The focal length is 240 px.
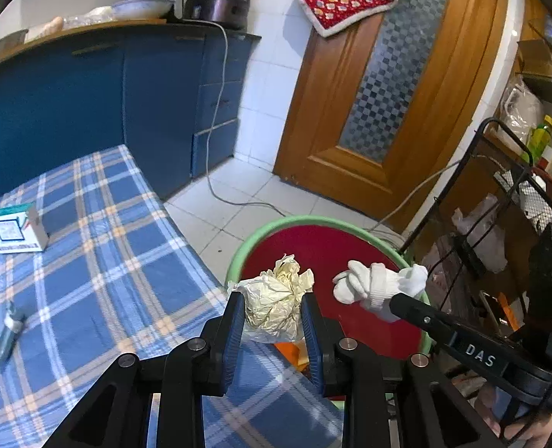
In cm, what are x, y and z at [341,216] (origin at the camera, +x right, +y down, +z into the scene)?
(35.9, -4.3, 126.0)

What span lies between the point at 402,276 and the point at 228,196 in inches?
42.42

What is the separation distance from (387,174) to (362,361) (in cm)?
123.2

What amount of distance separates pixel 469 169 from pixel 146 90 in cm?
94.6

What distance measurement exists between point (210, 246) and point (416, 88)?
3.822ft

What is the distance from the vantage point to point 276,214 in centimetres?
115.7

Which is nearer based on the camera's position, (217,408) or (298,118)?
(217,408)

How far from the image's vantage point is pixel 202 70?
789mm

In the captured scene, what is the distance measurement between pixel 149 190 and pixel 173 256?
0.111 meters

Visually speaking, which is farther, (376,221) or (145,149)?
(376,221)

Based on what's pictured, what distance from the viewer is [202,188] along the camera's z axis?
117.4 centimetres

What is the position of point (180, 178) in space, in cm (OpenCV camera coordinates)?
(-45.6, -22.2, 105.9)

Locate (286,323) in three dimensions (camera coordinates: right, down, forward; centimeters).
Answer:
(0.5, 4.9, 10.9)

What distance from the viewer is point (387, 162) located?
1.084m

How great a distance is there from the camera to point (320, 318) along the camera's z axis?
0.092 metres

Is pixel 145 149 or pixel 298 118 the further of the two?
pixel 298 118

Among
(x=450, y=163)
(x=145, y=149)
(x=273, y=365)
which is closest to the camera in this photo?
(x=273, y=365)

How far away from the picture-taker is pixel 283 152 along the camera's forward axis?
1.256 metres

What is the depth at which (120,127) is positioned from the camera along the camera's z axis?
59.1 centimetres

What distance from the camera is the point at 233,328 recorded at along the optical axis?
87mm

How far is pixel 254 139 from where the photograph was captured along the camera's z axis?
52.66 inches

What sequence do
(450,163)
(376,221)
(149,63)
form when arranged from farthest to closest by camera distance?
(376,221) > (450,163) > (149,63)

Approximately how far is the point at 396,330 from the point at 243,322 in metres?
0.266
